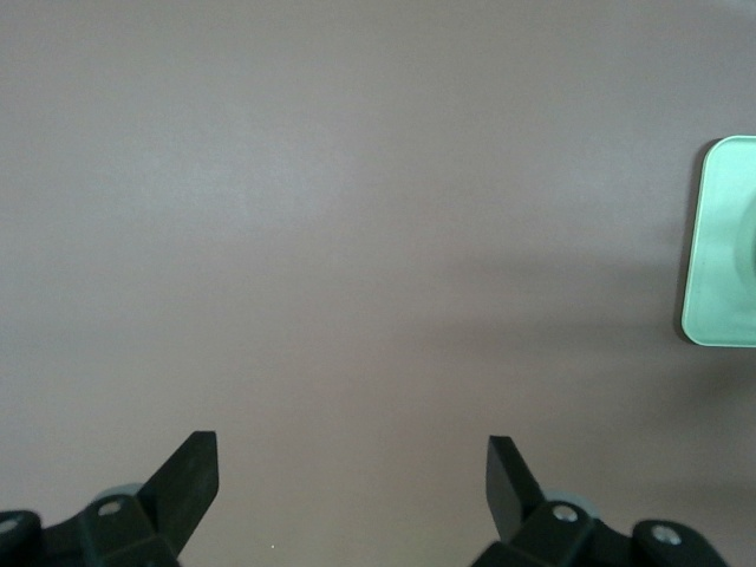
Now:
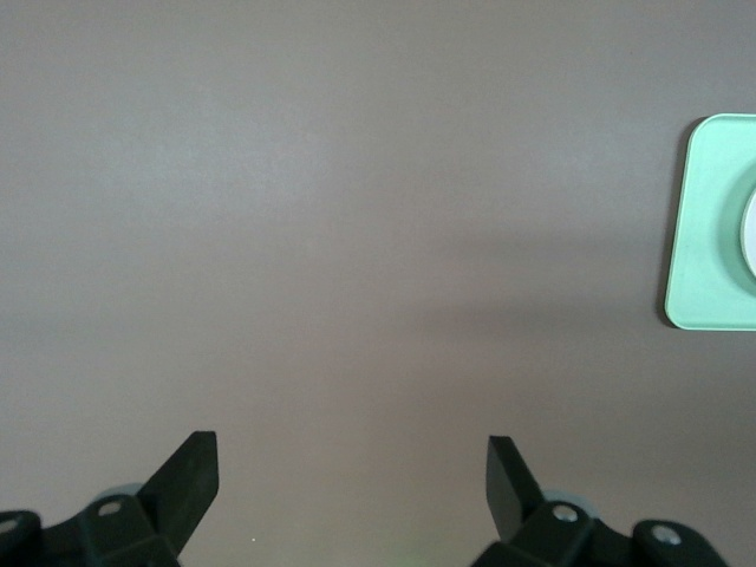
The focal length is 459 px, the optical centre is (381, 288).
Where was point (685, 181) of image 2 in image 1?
[701, 200]
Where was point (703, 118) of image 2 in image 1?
[718, 140]
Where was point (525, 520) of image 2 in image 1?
on the gripper
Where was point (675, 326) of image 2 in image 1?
[692, 342]
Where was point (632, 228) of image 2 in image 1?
[649, 245]
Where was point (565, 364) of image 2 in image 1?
[583, 378]
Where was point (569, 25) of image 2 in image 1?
[586, 51]
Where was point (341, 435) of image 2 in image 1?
[361, 445]
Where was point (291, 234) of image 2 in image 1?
[316, 247]
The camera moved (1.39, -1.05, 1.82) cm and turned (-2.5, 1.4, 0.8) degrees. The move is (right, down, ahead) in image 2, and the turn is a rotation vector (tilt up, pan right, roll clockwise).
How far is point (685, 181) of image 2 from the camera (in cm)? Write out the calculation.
Same point in image 1: (701, 200)
Lens distortion: small
Corrected for the turn = (701, 200) rotated by (2.5, -1.4, -0.8) degrees = (686, 176)
Disparity in y = 176 - 181 = -5 px, too small to triangulate
Depth ≈ 55.7 cm
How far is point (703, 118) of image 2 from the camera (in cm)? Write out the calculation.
Same point in image 1: (718, 140)
Lens distortion: small
Corrected for the turn = (718, 140) rotated by (2.5, -1.4, -0.8) degrees = (704, 116)
Disparity in y = 116 - 118 = -2 px, too small to triangulate
Depth ≈ 54.8 cm
